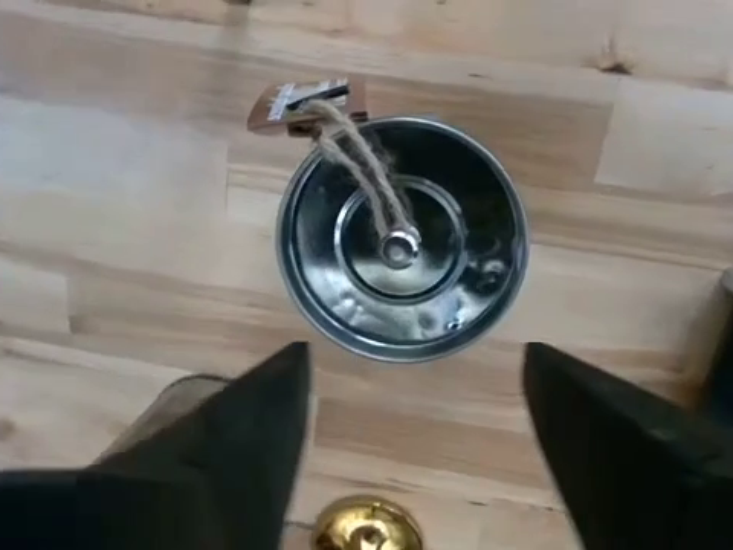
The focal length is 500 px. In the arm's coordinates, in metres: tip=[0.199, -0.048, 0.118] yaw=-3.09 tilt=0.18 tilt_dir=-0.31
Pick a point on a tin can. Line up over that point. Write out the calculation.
Tin can: at (400, 243)
Going straight down, the gripper lands at: (439, 291)
Offset right in the picture ~ -0.011 m
Offset up in the picture ~ 0.017 m
Picture right, in the arm's axes = (cos(yaw), sin(yaw)) = (cos(-3.09), sin(-3.09)) = (-0.999, -0.052)
Picture up, in the arm's axes = (-sin(yaw), cos(yaw)) = (0.052, -0.999)
Move = offset right * picture right + offset up * picture up = -0.011 * (-0.999, -0.052) + 0.017 * (0.052, -0.999) = (0.012, -0.016) m
New position = tip + move = (0.199, -0.048) + (0.012, -0.016) = (0.211, -0.064) m
Length of the move = sqrt(0.012**2 + (-0.016)**2) = 0.02000 m
Lined up before moving (within 0.02 m)? 0.02000 >= 0.02, so no
